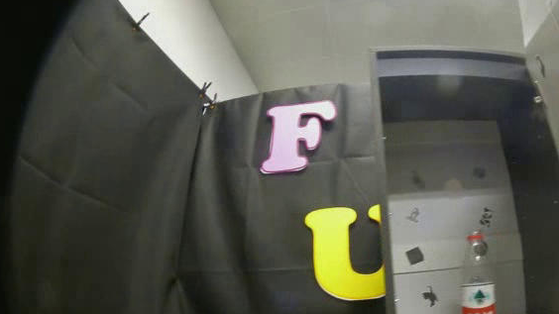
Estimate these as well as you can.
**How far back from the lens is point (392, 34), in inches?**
Point (392, 34) sits about 106.7 inches away.

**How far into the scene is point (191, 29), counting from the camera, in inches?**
97.2 inches.

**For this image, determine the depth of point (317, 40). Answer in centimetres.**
Roughly 298.3 centimetres.

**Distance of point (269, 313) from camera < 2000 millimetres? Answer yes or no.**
yes

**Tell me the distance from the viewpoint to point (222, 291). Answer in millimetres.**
Around 966 millimetres.

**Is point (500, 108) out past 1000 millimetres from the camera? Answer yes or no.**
no

